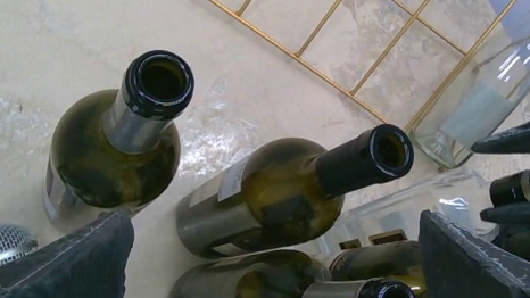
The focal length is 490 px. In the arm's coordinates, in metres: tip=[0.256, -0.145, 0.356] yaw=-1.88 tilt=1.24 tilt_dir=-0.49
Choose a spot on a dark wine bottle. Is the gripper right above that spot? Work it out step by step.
Dark wine bottle: at (114, 151)
Where the gripper would land: (112, 286)
Error right in the picture: about -0.035 m
Error up in the picture: about 0.055 m
Picture right, in the arm's axes = (cos(yaw), sin(yaw)) = (cos(-1.88), sin(-1.88)) = (-0.304, -0.953)
Picture up, in the arm's axes = (-sin(yaw), cos(yaw)) = (0.953, -0.304)
Move = error right * picture right + error up * picture up = -0.035 * (-0.304, -0.953) + 0.055 * (0.953, -0.304) = (0.063, 0.017) m
Goal = tip + move = (0.256, -0.145) + (0.063, 0.017) = (0.319, -0.128) m
Distance to move = sqrt(0.063^2 + 0.017^2) = 0.065 m
Lined up (within 0.02 m)? 0.065 >= 0.02, so no
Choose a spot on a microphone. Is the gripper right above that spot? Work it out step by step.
Microphone: at (3, 242)
Where the gripper would land: (112, 286)
Error right in the picture: about -0.088 m
Error up in the picture: about 0.025 m
Picture right, in the arm's axes = (cos(yaw), sin(yaw)) = (cos(-1.88), sin(-1.88)) = (-0.304, -0.953)
Picture up, in the arm's axes = (-sin(yaw), cos(yaw)) = (0.953, -0.304)
Move = error right * picture right + error up * picture up = -0.088 * (-0.304, -0.953) + 0.025 * (0.953, -0.304) = (0.051, 0.076) m
Goal = tip + move = (0.256, -0.145) + (0.051, 0.076) = (0.307, -0.069) m
Distance to move = sqrt(0.051^2 + 0.076^2) = 0.092 m
Lined up (within 0.02 m)? 0.092 >= 0.02, so no
